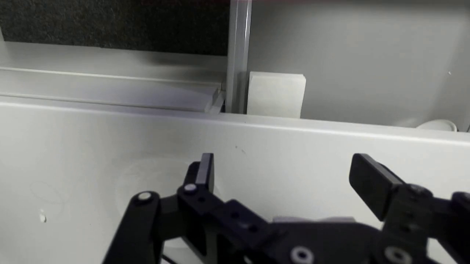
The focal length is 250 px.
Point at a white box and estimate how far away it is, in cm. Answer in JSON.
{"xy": [276, 95], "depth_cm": 48.3}
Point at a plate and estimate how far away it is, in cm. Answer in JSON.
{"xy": [147, 179], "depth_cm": 41.5}
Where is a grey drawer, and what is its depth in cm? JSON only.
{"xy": [352, 62], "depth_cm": 48.8}
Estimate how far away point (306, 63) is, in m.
0.50
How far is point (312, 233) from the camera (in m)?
0.08
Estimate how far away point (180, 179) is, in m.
0.41
